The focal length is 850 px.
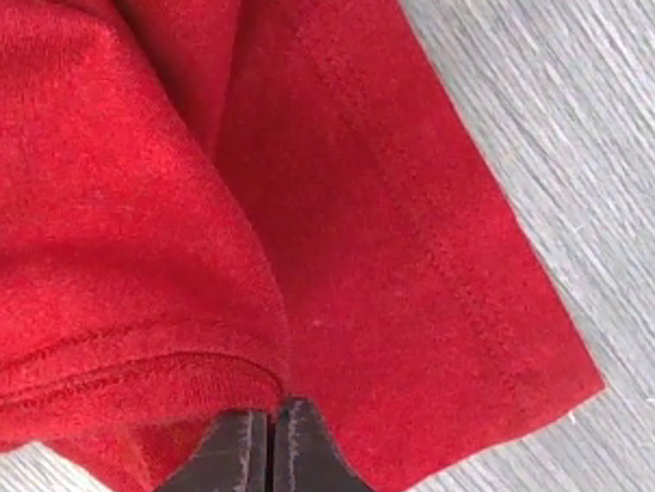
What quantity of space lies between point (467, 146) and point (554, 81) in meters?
0.027

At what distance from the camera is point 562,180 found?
231 mm

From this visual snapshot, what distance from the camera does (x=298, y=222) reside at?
0.738ft

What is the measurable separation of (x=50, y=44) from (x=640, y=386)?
0.604ft

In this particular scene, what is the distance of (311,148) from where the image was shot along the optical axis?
0.221 meters

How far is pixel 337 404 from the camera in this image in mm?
237

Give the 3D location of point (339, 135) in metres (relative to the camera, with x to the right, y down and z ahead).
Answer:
(0.003, -0.028, 0.221)

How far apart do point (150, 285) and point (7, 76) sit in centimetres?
5.3

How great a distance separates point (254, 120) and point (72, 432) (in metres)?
0.092

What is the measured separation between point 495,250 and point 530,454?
0.064m

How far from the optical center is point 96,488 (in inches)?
9.42

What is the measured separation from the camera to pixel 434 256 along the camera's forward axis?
23.2cm

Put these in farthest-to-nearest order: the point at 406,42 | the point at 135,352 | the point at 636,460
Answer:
the point at 636,460 → the point at 406,42 → the point at 135,352

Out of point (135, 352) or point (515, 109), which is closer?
point (135, 352)

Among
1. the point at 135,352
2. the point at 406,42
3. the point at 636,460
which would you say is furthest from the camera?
the point at 636,460

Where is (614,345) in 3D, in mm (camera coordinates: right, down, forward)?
(82, 29, 244)

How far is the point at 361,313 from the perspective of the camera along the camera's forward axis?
0.763 ft

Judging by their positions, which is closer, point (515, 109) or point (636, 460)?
point (515, 109)

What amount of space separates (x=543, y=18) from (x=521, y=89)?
0.059 feet

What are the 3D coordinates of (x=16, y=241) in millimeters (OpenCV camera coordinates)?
(-65, -1, 175)

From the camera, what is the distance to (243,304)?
165 mm

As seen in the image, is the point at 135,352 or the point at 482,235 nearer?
the point at 135,352

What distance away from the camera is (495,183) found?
22.9 centimetres
